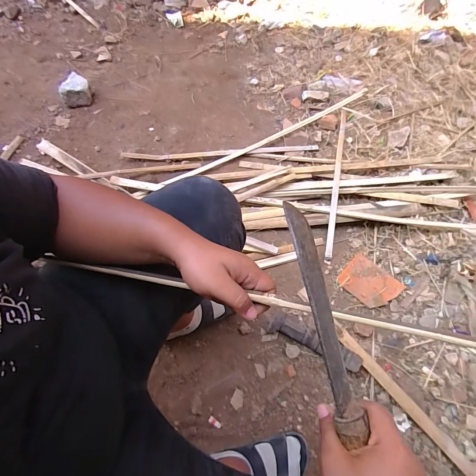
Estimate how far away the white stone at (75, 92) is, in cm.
112.8
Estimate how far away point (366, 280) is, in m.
0.848
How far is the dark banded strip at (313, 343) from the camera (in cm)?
77.3
